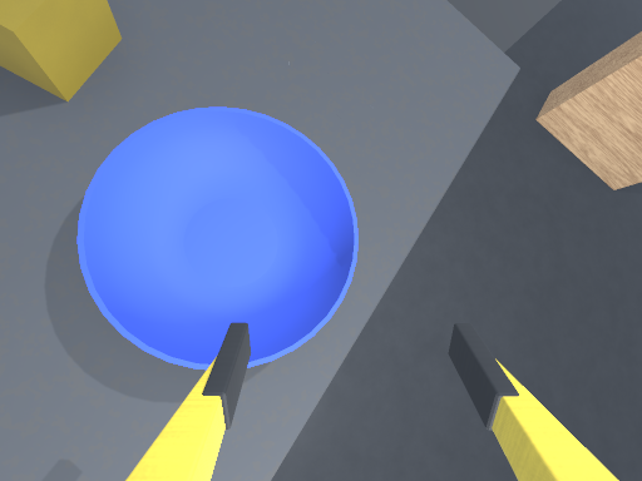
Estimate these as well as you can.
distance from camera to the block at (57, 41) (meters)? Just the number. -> 0.195
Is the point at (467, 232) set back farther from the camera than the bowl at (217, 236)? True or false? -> true
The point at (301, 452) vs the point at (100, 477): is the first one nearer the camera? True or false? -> false
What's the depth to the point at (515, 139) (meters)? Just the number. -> 1.173
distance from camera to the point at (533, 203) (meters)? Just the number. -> 1.138
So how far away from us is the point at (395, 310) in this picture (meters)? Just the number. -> 0.920
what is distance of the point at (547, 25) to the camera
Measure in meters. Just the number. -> 1.345
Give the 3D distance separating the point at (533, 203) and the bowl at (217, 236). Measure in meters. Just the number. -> 1.223
